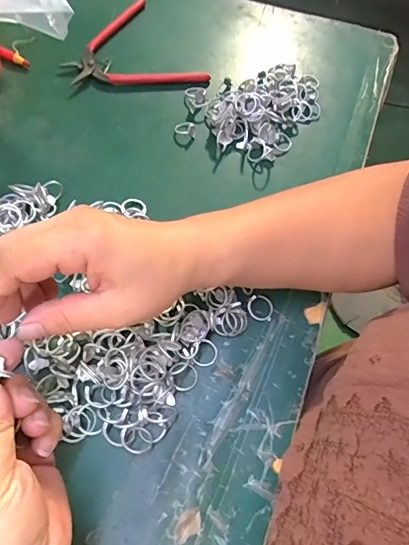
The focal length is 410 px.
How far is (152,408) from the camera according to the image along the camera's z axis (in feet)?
0.919

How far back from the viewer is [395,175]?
0.953ft

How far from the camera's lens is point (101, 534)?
0.836ft

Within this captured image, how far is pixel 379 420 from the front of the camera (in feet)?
0.650

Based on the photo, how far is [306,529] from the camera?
0.649ft

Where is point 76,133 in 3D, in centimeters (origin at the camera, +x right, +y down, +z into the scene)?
(-12.2, -13.3, 39.1)

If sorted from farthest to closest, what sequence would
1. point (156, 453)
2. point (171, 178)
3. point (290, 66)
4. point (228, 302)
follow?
1. point (290, 66)
2. point (171, 178)
3. point (228, 302)
4. point (156, 453)

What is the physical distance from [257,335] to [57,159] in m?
0.243

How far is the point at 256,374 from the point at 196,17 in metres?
0.408

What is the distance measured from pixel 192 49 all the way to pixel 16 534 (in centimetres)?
45.7

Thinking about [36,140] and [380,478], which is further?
[36,140]

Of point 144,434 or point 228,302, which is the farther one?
point 228,302

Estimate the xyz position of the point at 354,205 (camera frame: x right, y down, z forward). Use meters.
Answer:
(0.103, -0.046, 0.280)

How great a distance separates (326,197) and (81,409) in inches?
8.85

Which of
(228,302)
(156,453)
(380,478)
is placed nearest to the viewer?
(380,478)

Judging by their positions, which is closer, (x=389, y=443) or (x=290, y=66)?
(x=389, y=443)

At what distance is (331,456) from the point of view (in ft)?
0.688

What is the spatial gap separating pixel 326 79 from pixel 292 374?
30.6 centimetres

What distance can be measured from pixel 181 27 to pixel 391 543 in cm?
50.2

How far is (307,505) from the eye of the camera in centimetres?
20.7

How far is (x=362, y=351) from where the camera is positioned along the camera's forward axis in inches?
9.43

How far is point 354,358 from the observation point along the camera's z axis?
24.2 centimetres

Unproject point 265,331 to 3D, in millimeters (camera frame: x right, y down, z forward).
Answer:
(46, 45, 309)
